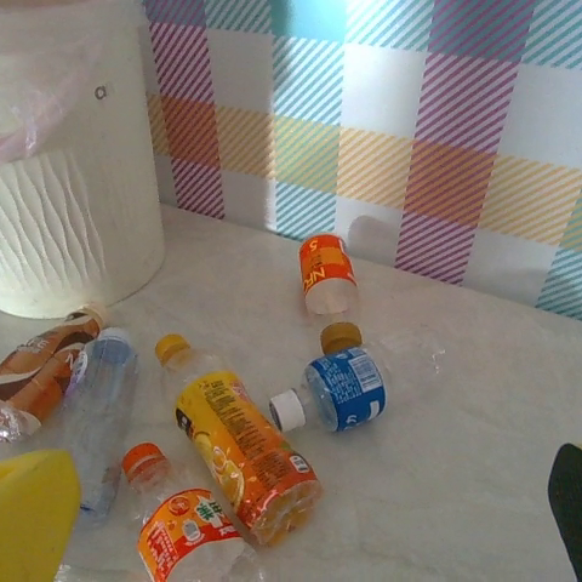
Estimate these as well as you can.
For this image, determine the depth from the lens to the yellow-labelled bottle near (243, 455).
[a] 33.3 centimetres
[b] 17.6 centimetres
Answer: a
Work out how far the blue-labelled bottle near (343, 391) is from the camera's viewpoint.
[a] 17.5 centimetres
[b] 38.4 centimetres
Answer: b
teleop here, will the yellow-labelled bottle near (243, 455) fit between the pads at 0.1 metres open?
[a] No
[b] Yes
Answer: b
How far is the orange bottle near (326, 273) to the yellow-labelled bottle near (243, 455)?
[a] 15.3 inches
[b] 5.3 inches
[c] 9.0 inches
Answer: c
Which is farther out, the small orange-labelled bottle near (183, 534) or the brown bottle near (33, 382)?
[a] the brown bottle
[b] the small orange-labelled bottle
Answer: a
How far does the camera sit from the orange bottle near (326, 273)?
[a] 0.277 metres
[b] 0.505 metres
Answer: b
